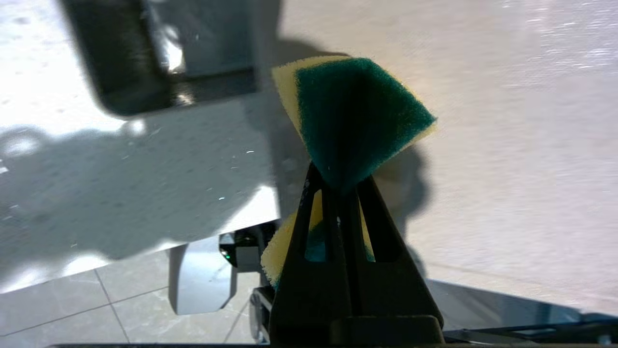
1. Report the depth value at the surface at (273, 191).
Approx. 260 mm.
